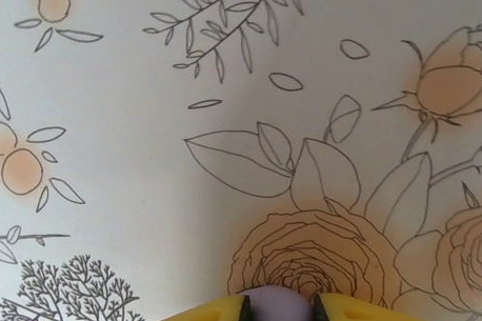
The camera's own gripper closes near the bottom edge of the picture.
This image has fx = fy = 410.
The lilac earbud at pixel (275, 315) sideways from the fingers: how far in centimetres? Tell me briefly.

Something like 0.2 centimeters to the left.

